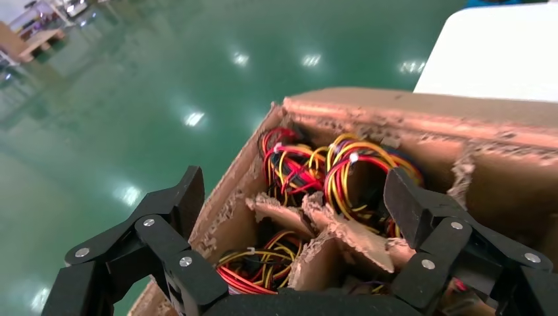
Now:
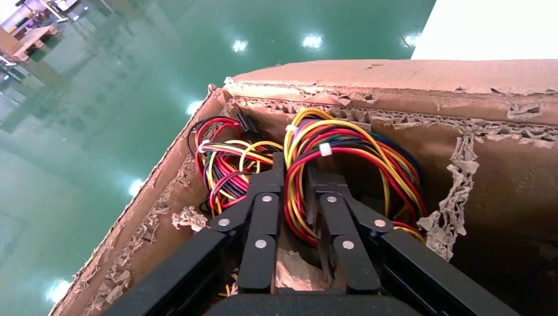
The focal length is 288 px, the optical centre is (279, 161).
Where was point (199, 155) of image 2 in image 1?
[269, 155]
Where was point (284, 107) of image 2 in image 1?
[332, 123]
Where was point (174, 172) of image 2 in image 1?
[246, 167]
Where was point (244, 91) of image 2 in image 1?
[300, 109]
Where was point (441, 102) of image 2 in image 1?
[451, 127]
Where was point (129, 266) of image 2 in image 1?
[215, 235]
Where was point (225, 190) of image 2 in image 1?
[293, 181]
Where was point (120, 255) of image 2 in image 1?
[211, 225]
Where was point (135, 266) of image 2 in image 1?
[218, 235]
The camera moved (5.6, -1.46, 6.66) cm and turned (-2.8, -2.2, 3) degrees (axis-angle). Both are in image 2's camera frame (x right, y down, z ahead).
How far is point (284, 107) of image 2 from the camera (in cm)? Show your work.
In image 1: (332, 123)
Lens distortion: small
With the camera's turn undone = (332, 123) rotated by (2.8, 2.2, -3) degrees = (342, 105)
Parallax in x = 342 - 284 = 58 px
Pixels from centre = 342 - 279 = 63 px
Depth = (focal length × move right - pixels from centre × move ahead) / parallax = (288 × 5.6 - 63 × 6.66) / 58 = (1612.8 - 419.58) / 58 = 1193.22 / 58 = 20.6 cm
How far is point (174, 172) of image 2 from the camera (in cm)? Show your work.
In image 1: (246, 167)
Lens distortion: small
With the camera's turn undone = (246, 167) rotated by (2.8, 2.2, -3) degrees = (257, 154)
Parallax in x = 257 - 174 = 83 px
Pixels from centre = 257 - 279 = -22 px
Depth = (focal length × move right - pixels from centre × move ahead) / parallax = (288 × 5.6 - (-22) × 6.66) / 83 = (1612.8 - (-146.52)) / 83 = 1759.32 / 83 = 21.2 cm
